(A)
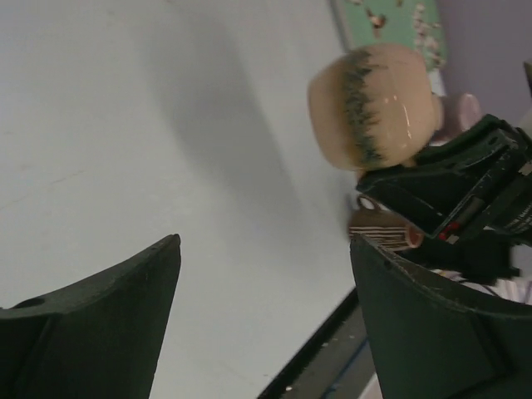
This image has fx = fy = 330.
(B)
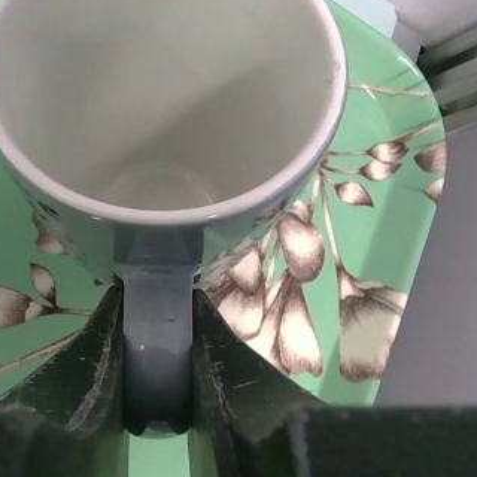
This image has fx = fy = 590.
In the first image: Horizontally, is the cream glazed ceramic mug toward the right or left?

right

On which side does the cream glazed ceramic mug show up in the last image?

left

